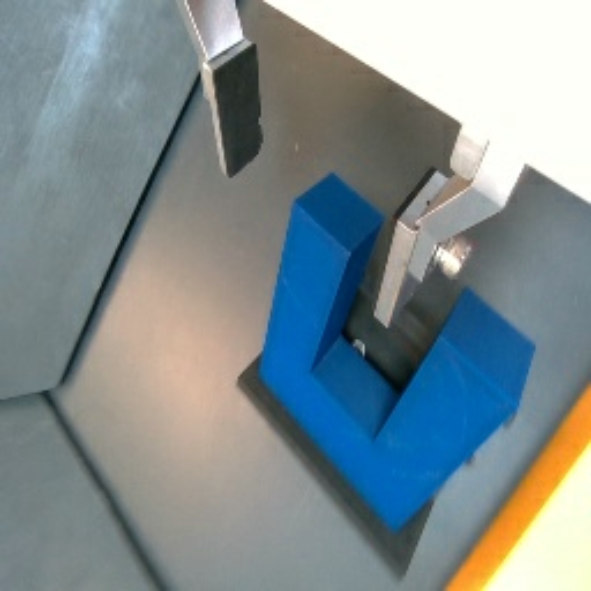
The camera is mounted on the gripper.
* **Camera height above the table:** 233 millimetres
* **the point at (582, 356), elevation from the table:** 0 millimetres
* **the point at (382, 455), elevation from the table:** 52 millimetres
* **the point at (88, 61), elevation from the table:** 52 millimetres
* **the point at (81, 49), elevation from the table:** 56 millimetres
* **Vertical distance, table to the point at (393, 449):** 58 millimetres
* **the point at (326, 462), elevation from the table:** 32 millimetres
